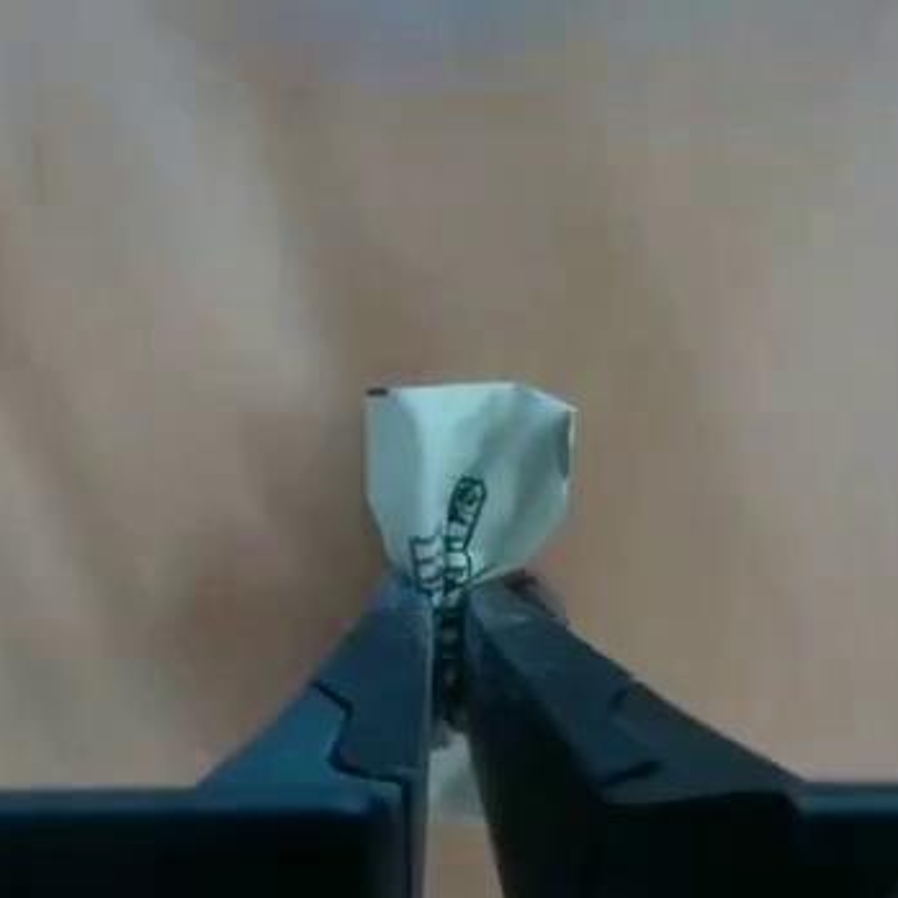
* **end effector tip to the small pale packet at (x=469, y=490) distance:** 1.8cm
